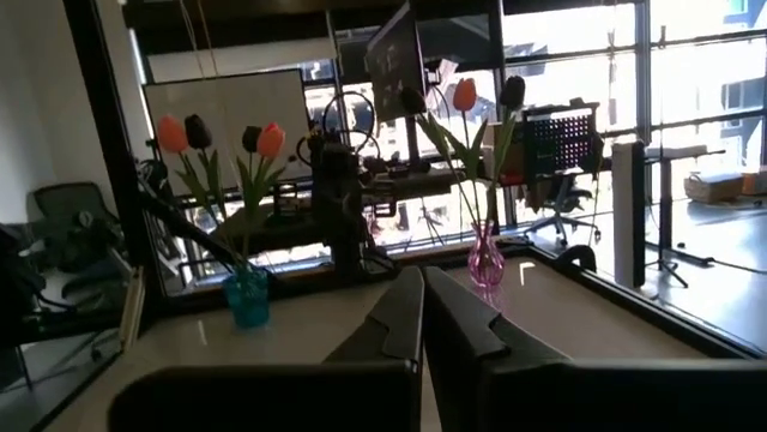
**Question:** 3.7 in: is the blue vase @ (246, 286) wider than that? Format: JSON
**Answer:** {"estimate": false}

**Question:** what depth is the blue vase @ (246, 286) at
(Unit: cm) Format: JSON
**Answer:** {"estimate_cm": 62.3}

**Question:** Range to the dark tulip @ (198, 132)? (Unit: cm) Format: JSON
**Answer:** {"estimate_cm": 52.6}

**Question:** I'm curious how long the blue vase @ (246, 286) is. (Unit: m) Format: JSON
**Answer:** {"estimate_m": 0.095}

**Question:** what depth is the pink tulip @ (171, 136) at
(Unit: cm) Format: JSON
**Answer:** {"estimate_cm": 50.6}

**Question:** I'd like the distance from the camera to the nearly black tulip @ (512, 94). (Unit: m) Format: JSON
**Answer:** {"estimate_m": 0.572}

